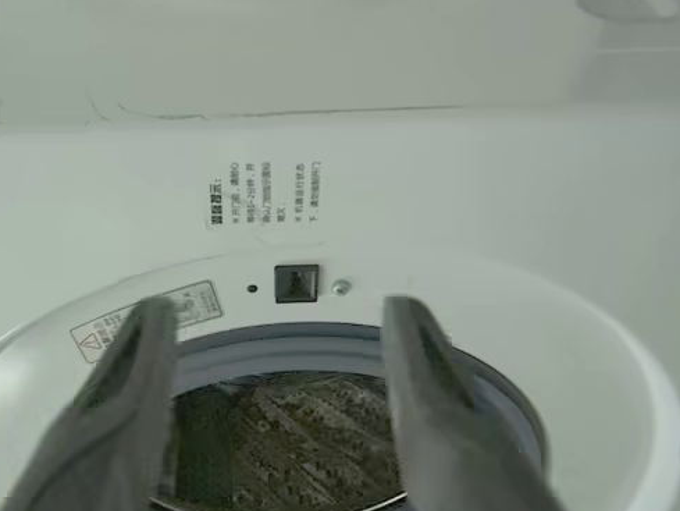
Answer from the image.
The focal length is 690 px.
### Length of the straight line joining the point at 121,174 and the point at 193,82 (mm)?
52 millimeters

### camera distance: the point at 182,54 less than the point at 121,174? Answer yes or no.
No

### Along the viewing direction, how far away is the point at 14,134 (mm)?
256 millimeters

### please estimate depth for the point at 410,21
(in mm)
363 millimeters

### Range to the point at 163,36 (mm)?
335 millimeters

